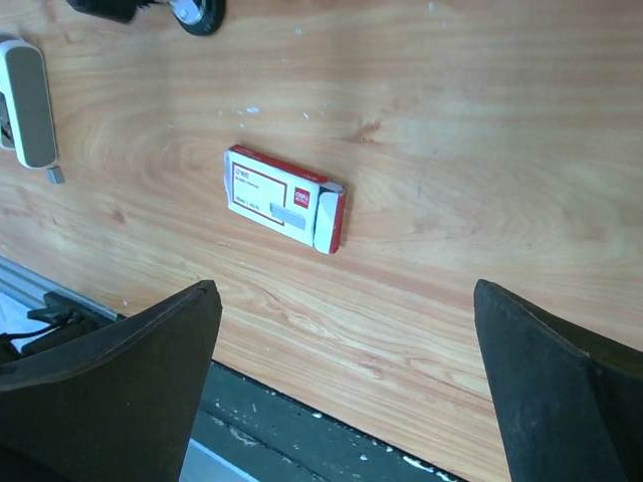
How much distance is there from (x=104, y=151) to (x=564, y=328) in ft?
1.184

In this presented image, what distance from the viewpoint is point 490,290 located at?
128mm

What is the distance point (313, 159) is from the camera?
235 mm

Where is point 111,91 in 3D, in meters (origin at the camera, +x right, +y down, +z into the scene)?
(-0.154, -0.109, 0.322)

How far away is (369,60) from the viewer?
196 mm

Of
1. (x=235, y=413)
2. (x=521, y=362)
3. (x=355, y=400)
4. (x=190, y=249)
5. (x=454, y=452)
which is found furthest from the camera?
(x=235, y=413)

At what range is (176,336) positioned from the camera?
0.376ft

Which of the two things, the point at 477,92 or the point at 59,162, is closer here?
the point at 477,92

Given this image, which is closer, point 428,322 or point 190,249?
point 428,322

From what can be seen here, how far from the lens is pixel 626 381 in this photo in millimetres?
63

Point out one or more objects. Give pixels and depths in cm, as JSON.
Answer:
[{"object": "stapler", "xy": [19, 100], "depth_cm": 35.9}]

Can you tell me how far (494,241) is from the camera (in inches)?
7.55

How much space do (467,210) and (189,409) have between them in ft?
0.459

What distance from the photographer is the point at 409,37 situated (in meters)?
0.181

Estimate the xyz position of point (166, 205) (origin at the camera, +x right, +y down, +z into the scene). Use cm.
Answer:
(-11.7, -2.7, 33.4)

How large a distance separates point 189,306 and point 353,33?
14.4 centimetres

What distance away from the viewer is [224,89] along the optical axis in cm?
25.5

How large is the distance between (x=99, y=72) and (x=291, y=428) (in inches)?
12.01
